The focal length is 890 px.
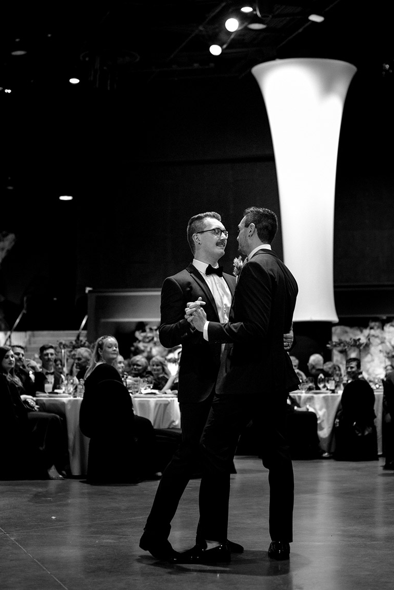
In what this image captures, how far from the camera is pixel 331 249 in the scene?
12.2 meters

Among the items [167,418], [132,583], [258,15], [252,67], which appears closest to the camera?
[132,583]

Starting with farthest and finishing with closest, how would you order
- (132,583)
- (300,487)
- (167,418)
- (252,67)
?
(252,67)
(167,418)
(300,487)
(132,583)

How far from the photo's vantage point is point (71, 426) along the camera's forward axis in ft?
25.1

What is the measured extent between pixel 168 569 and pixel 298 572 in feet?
1.73

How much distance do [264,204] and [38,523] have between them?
1020 cm

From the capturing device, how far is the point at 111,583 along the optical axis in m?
3.39

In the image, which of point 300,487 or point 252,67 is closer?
point 300,487

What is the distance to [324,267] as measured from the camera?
12054 mm

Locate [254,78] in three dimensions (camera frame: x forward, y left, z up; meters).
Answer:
(14.38, -0.93, 3.53)

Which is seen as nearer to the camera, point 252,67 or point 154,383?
point 154,383

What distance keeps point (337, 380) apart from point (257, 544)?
5.98 m

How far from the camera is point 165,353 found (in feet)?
48.1

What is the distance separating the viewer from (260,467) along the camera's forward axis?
845 centimetres

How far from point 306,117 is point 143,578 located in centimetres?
888

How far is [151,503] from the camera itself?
5.85 meters

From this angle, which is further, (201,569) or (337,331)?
(337,331)

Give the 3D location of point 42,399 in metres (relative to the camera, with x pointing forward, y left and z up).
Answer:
(7.90, 1.37, -0.93)

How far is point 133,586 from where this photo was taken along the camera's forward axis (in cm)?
335

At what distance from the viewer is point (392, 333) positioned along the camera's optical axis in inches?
550

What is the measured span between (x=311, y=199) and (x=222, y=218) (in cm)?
362

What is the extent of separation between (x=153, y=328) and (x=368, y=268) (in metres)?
3.70

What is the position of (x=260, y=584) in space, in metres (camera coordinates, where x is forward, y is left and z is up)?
(3.36, -0.24, -1.08)
